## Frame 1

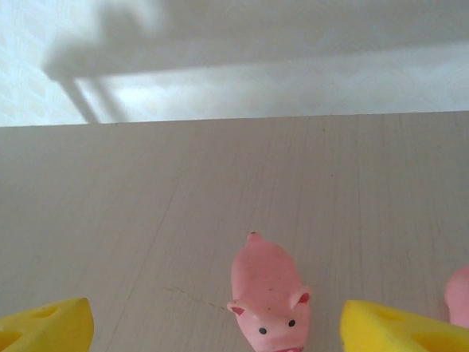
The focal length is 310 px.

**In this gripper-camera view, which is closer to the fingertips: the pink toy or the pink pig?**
The pink pig

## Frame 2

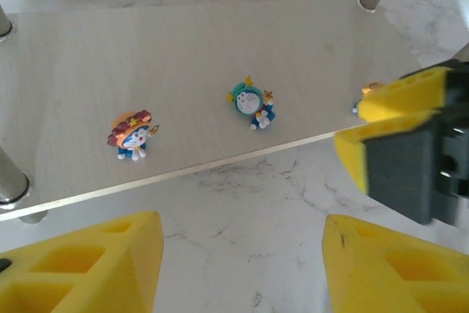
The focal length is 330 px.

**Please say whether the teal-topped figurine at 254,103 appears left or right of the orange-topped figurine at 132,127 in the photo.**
Right

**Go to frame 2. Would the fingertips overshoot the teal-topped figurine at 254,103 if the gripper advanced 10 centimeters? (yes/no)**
No

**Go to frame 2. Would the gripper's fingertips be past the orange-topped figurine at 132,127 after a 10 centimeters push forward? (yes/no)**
No

